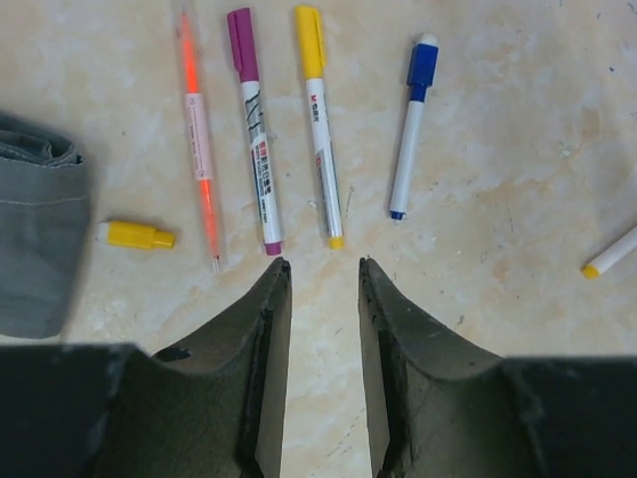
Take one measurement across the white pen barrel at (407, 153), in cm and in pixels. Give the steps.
Physical size: about 6.7 cm
Endpoints: (397, 213), (416, 101)
Apparent size = sqrt((416 - 397)^2 + (213 - 101)^2) = 114 px
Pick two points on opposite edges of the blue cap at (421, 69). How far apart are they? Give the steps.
Physical size: about 3.8 cm
Endpoints: (415, 99), (429, 34)
Apparent size = sqrt((429 - 415)^2 + (99 - 34)^2) = 66 px
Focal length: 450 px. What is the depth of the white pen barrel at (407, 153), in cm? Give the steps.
Distance from the camera = focal length * physical size / apparent size = 450 * 6.7 / 114 = 26.4 cm
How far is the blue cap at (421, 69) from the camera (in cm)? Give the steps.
Distance from the camera = focal length * physical size / apparent size = 450 * 3.8 / 66 = 25.9 cm
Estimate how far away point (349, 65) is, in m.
0.265
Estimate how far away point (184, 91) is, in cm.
25.4
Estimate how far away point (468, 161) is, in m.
0.280
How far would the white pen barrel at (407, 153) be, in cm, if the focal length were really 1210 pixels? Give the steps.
Distance from the camera = focal length * physical size / apparent size = 1210 * 6.7 / 114 = 71.1 cm
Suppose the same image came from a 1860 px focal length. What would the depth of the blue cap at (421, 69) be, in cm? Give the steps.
Distance from the camera = focal length * physical size / apparent size = 1860 * 3.8 / 66 = 107.1 cm
